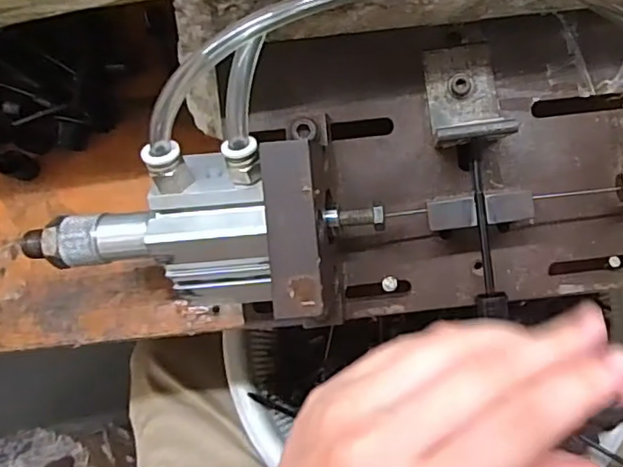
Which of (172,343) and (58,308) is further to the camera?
(172,343)

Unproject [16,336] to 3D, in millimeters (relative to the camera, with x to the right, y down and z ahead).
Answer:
(-157, 55, 351)

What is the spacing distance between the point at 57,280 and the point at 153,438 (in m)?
0.211

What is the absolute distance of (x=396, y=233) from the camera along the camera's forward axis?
0.930ft

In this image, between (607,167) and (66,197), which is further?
(66,197)

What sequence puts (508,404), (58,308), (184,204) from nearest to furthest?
(508,404) → (184,204) → (58,308)

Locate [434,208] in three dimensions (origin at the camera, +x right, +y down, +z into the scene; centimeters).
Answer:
(5.8, -1.1, 25.1)

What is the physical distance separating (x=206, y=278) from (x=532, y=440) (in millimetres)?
162

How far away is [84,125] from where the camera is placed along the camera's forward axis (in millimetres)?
359

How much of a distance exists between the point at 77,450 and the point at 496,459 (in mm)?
532

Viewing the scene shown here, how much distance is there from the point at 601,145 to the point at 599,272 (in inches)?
2.62

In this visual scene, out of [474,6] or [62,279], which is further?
[62,279]

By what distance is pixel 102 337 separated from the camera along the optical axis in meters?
0.342

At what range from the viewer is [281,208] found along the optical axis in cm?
22.5

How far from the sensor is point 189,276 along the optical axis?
0.866ft

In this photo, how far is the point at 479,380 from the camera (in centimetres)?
16.7

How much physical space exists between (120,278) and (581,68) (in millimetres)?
280

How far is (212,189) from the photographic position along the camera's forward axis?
248 mm

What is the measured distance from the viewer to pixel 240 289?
0.897 feet

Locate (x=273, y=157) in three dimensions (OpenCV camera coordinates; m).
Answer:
(-0.014, -0.031, 0.225)

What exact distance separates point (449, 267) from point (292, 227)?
0.333 ft

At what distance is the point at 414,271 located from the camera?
28.8cm

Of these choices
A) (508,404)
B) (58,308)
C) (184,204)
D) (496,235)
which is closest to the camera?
(508,404)
